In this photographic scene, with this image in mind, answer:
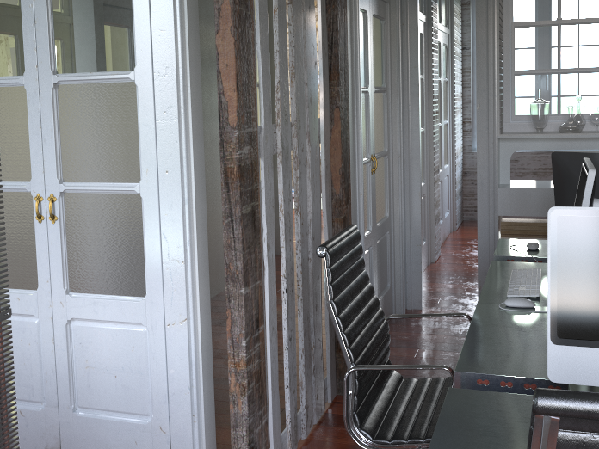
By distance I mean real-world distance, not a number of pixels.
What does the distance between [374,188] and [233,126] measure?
226cm

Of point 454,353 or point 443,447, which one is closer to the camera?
point 443,447

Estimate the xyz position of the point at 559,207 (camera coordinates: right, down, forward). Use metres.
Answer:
(0.63, -0.04, 1.84)

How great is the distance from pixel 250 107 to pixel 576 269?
1.20 m

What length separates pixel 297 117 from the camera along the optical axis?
317 cm

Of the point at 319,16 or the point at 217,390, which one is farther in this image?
the point at 217,390

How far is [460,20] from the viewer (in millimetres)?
8445

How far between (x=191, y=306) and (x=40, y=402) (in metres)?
0.86

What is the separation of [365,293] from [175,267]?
725 mm

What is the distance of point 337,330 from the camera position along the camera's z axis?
8.05ft

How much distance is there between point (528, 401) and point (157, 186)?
157 centimetres

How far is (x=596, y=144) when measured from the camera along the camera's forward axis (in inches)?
197

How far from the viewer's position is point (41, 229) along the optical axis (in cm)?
309

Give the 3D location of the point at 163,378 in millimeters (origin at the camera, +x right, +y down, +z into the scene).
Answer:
(-529, 600, 3019)

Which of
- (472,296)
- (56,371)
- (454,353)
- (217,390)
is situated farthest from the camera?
(472,296)

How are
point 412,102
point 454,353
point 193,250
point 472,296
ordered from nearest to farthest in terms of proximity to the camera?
point 193,250, point 454,353, point 412,102, point 472,296

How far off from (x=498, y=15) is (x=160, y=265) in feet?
10.0

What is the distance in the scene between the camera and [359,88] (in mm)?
3922

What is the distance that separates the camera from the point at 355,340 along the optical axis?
2.52 meters

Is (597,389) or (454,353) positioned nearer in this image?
(597,389)

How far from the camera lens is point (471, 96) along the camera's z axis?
8645mm

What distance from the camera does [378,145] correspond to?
15.6 feet

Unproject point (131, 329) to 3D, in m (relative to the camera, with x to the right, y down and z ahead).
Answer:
(-0.67, 0.41, 3.04)
